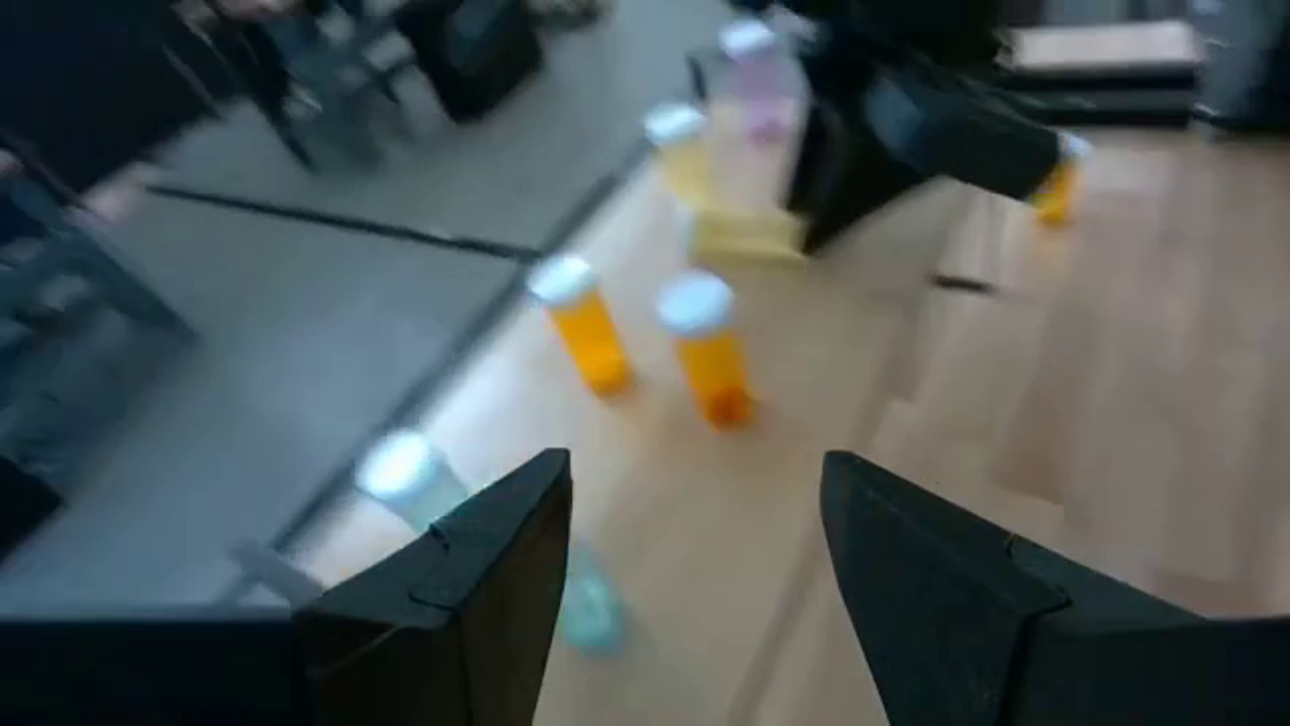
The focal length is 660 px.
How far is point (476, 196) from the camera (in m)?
2.617
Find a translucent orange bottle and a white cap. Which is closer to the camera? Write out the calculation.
Translucent orange bottle: at (561, 281), depth: about 26.0 cm
White cap: at (696, 299), depth: about 23.1 cm
Comparison: 23.1 < 26.0
Closer: white cap
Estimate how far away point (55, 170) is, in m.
3.314
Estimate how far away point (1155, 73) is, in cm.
54.0
